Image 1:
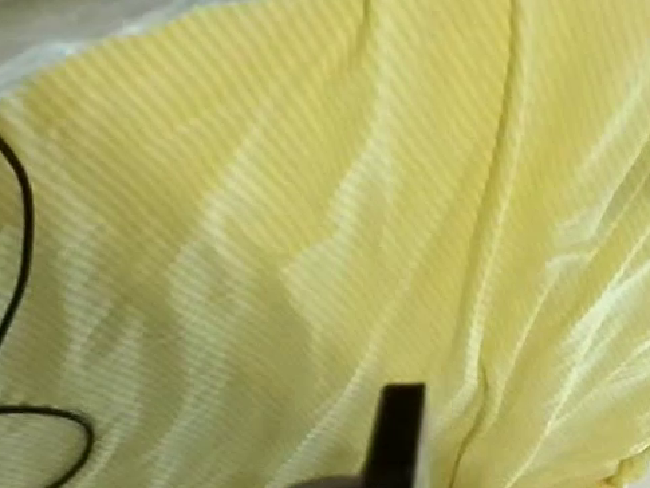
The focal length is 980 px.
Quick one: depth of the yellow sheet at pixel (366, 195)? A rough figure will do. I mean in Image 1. about 65 centimeters
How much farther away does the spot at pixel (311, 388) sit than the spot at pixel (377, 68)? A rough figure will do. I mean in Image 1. about 22 centimeters
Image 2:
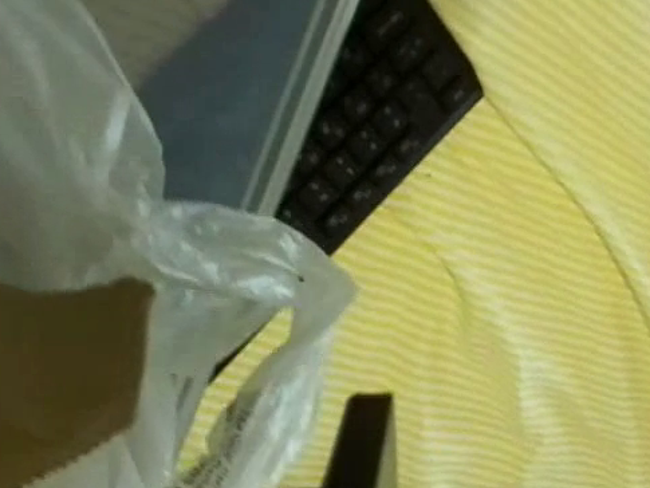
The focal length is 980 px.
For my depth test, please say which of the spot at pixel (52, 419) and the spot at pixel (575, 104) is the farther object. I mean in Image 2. the spot at pixel (575, 104)
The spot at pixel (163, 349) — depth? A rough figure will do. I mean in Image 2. about 23 centimeters
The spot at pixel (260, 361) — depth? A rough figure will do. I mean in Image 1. about 75 centimeters
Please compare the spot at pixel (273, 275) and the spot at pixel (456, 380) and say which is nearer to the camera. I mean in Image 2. the spot at pixel (273, 275)
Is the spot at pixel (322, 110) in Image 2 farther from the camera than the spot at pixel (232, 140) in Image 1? no
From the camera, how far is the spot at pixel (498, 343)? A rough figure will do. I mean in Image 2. about 63 centimeters
